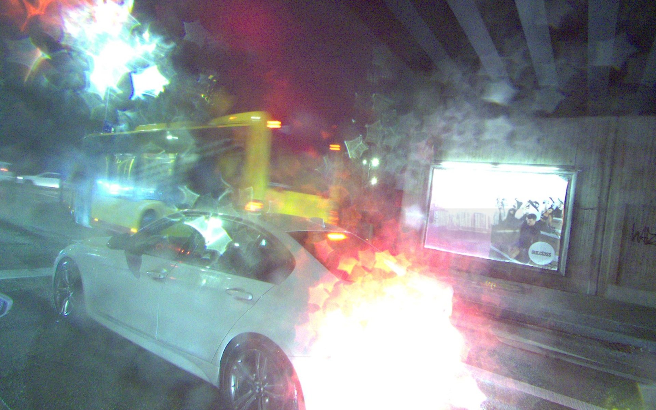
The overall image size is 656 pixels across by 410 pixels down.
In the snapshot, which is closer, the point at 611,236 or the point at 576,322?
the point at 576,322

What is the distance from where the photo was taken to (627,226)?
849cm

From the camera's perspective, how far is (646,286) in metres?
8.27

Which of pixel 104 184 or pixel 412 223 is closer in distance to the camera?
pixel 104 184

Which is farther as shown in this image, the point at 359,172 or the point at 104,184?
the point at 359,172

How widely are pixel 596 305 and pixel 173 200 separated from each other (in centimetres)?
980

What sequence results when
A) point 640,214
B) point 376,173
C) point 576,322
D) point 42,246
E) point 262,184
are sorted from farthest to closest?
point 376,173
point 640,214
point 42,246
point 576,322
point 262,184

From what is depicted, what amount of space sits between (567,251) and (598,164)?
233cm

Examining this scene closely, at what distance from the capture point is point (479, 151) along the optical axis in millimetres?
10286

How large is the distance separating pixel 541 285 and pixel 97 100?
28.2 metres

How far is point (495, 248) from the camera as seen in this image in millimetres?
9866

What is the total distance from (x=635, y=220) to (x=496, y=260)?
10.9 ft

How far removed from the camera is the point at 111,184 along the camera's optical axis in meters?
8.71

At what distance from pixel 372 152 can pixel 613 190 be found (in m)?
27.9

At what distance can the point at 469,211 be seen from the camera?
1023 centimetres

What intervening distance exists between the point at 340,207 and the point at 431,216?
448 cm

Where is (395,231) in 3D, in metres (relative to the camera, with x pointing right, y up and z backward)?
(2.58, -0.66, -13.22)

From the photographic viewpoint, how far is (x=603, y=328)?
5.98 metres

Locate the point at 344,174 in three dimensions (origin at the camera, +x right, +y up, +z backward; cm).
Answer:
(32, 84, -749)

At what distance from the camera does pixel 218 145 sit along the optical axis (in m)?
6.33

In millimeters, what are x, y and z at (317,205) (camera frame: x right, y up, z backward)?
(-236, 164, -6764)

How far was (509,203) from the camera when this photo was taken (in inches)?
383

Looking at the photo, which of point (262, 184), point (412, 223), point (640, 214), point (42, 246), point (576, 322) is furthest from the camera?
point (412, 223)
